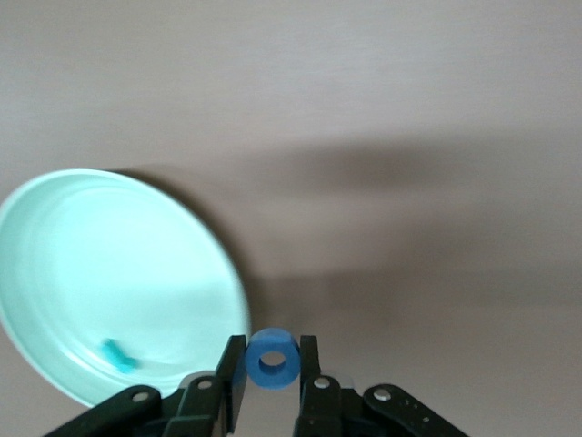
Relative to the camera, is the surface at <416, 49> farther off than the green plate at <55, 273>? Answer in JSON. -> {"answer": false}
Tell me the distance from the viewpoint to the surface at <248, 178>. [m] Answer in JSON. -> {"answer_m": 0.226}
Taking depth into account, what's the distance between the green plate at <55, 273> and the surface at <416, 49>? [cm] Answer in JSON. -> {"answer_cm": 29.6}
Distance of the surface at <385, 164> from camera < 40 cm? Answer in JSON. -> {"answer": true}
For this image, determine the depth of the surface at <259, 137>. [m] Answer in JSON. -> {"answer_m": 0.217}
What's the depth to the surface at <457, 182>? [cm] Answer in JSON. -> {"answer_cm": 20.5}
